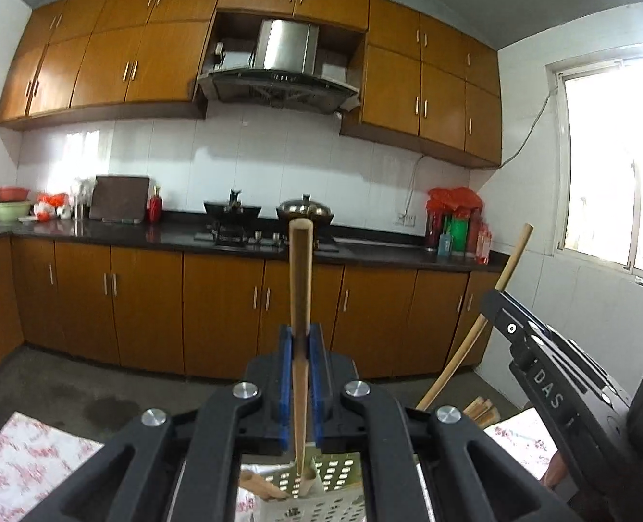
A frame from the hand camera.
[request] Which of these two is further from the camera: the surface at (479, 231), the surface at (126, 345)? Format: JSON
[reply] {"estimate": "surface at (479, 231)"}
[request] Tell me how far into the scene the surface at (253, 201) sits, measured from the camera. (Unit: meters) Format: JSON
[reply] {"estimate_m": 1.76}
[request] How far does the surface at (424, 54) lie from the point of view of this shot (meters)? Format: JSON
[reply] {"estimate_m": 1.45}
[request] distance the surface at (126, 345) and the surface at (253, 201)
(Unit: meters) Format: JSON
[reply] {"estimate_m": 1.12}
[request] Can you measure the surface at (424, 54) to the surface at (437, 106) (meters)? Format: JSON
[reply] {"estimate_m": 0.36}
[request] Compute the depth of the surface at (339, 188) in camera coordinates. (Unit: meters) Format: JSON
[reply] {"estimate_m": 1.88}
